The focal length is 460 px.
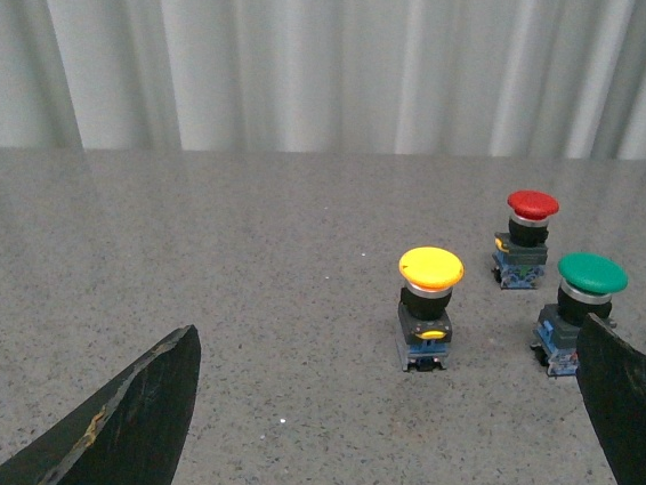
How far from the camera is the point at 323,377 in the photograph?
0.974 feet

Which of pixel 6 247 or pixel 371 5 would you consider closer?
pixel 6 247

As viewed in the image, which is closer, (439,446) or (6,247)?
(439,446)

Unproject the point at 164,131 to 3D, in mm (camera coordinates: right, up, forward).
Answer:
(-241, 169, 701)

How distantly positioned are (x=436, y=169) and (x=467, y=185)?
6.8cm

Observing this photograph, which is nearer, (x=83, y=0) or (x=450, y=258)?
(x=450, y=258)

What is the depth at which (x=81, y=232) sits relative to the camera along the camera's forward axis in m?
0.470

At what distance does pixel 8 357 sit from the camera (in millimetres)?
315

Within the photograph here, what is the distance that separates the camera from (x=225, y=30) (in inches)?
24.42

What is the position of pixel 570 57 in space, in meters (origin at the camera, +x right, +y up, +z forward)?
(0.346, 0.259, 0.619)

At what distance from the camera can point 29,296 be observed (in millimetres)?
375

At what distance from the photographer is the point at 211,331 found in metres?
0.336

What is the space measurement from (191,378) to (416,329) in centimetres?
20.5

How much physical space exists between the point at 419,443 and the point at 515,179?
0.445 metres

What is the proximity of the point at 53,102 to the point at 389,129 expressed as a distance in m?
0.506

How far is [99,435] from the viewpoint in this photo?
6.7 centimetres

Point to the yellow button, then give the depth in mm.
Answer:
[429, 306], 273 mm

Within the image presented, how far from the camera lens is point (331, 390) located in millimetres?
286
